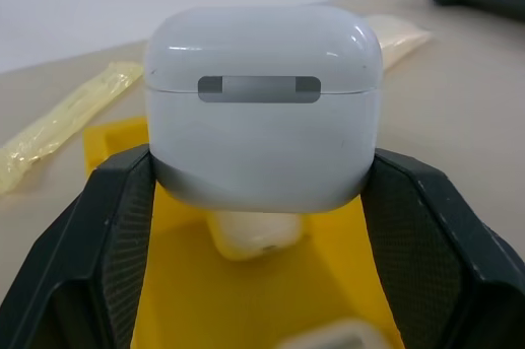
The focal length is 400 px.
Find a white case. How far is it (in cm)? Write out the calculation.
Location: (263, 93)
Endpoints: (147, 109), (378, 109)
Apparent span = 378 − 147 = 231 px
Physical span ≈ 5.0 cm
Depth = focal length × physical span / apparent span = 400 × 5.0 / 231 = 8.7 cm
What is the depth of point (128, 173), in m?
0.081
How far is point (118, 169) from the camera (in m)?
0.082
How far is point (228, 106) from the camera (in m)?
0.085
